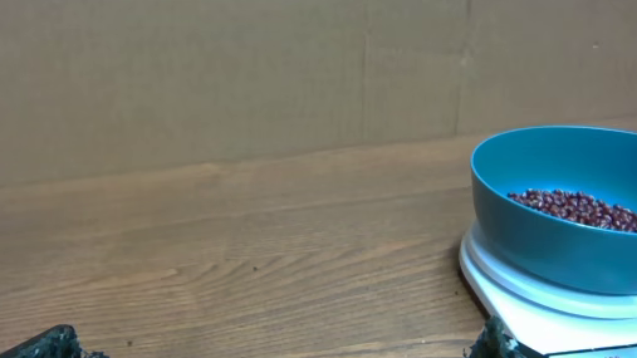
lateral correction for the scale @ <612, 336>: right
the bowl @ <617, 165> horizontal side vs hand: right
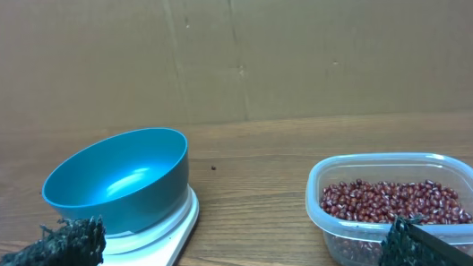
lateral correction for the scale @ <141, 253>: left
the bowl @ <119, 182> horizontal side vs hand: left
